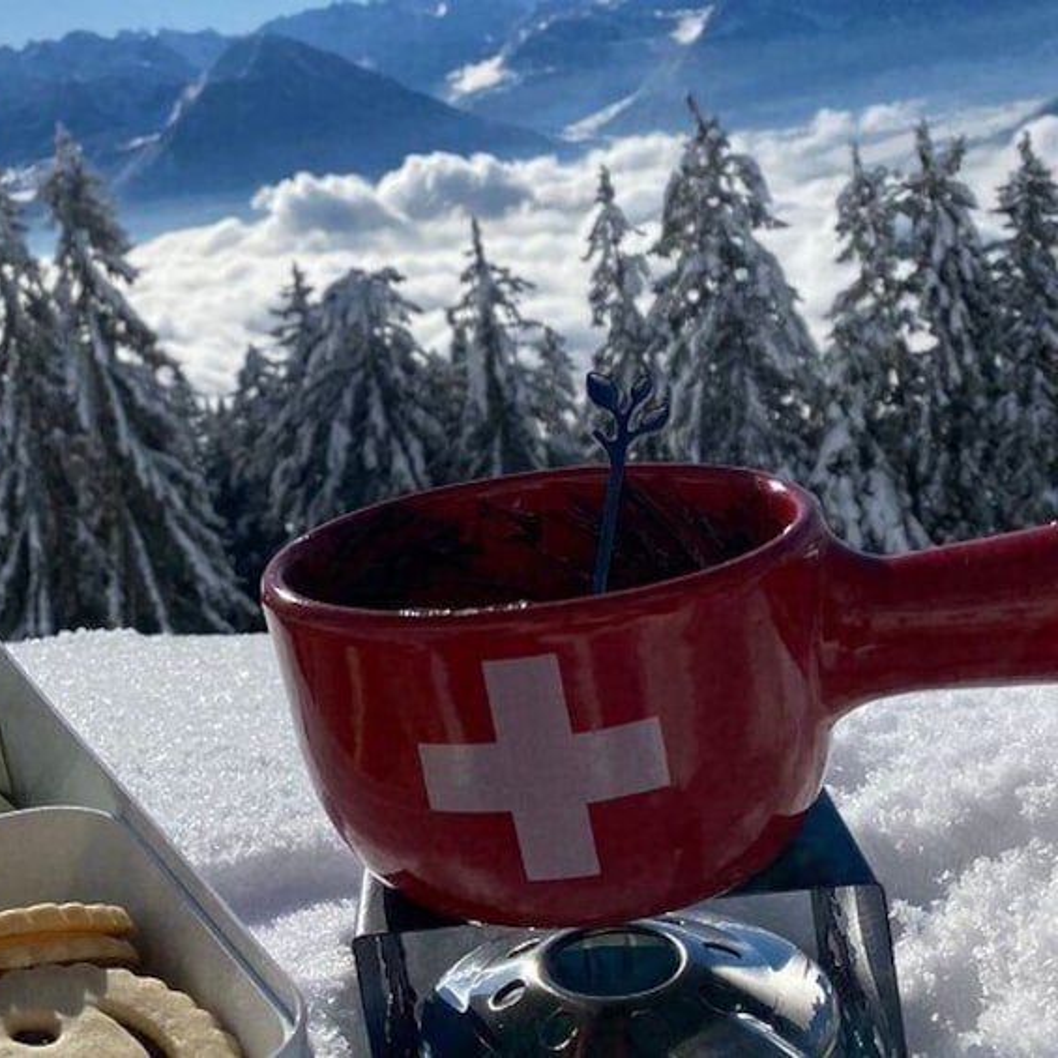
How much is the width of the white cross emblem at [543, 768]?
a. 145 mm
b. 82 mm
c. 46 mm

c. 46 mm

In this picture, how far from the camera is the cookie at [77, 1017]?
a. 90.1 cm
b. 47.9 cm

b. 47.9 cm

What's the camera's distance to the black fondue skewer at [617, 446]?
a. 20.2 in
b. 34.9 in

a. 20.2 in

